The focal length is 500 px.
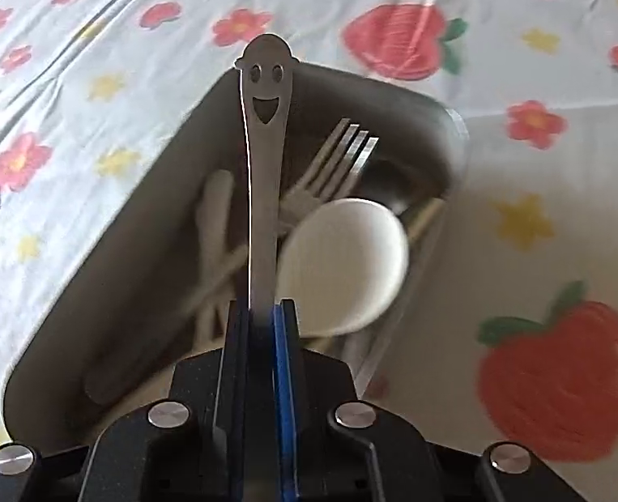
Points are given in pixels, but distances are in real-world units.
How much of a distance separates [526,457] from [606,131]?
9.68 inches

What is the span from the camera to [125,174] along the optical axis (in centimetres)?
27.9

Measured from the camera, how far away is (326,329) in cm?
20.3

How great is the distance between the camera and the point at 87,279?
0.19 metres

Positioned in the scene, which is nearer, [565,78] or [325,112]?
[325,112]

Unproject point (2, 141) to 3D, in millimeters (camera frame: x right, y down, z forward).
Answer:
(-225, -77, 312)

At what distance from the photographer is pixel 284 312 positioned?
4.62 inches

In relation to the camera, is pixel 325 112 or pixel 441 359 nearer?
pixel 441 359

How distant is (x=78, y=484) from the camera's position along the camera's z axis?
71mm

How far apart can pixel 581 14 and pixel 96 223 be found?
35.9 cm

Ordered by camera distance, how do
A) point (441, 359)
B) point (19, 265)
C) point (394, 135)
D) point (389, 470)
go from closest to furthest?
point (389, 470), point (441, 359), point (394, 135), point (19, 265)

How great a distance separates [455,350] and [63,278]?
20.4 cm

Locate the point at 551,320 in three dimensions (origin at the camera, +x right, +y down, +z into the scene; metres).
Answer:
(0.112, 0.034, 0.209)

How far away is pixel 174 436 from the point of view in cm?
7.7

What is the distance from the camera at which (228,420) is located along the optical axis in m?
0.09

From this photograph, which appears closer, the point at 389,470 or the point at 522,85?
the point at 389,470

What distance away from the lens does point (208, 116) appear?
229mm

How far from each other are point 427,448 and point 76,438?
0.612ft

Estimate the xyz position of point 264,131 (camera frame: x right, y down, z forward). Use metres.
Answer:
(-0.013, -0.034, 0.141)

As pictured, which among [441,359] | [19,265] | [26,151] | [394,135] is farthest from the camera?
[26,151]

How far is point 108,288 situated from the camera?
0.21 m

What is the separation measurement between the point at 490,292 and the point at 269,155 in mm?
134

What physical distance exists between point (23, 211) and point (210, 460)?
0.871ft
